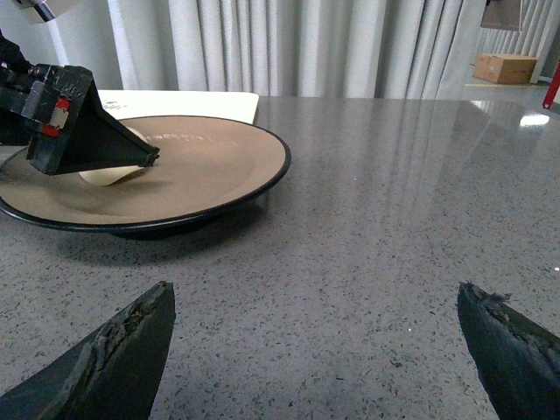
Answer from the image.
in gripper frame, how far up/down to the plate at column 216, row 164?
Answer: 0.055 metres down
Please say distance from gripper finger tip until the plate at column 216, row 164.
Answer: 0.252 metres
